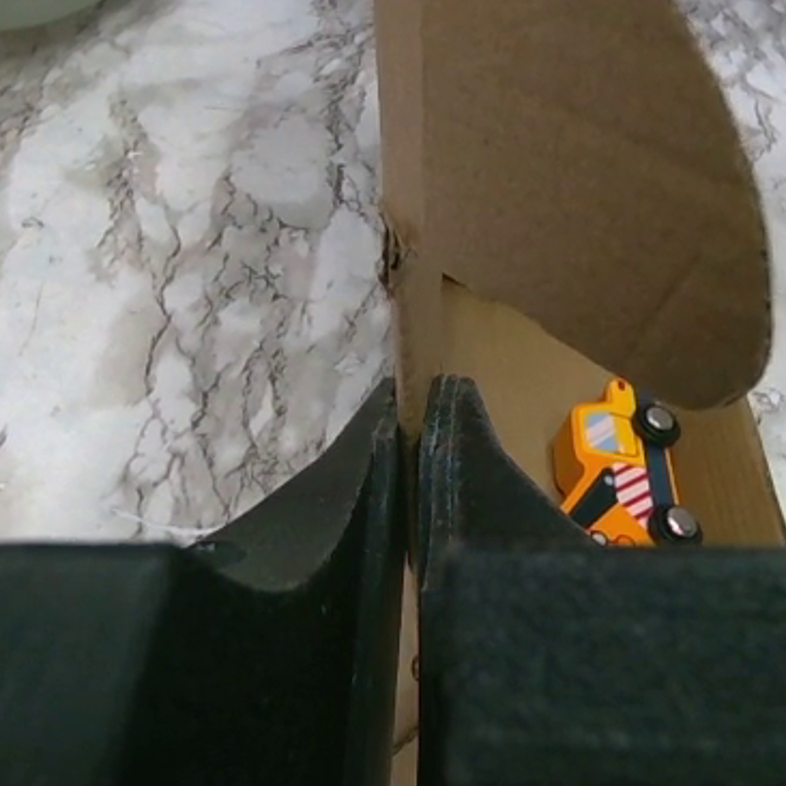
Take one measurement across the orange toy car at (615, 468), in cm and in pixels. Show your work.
Real span ≈ 3.8 cm
Opposite edges: (555, 482), (668, 457)
Span in the image = sqrt((668 - 555)^2 + (482 - 457)^2) = 116 px
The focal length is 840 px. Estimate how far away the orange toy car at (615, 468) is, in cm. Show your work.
Depth = focal length * real span / span in the image = 840 * 3.8 / 116 = 27.5 cm
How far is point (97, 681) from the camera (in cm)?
3.0
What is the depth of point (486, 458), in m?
0.10
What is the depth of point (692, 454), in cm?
28.6
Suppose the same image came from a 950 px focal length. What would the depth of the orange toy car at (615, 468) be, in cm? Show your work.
Depth = focal length * real span / span in the image = 950 * 3.8 / 116 = 31.1 cm
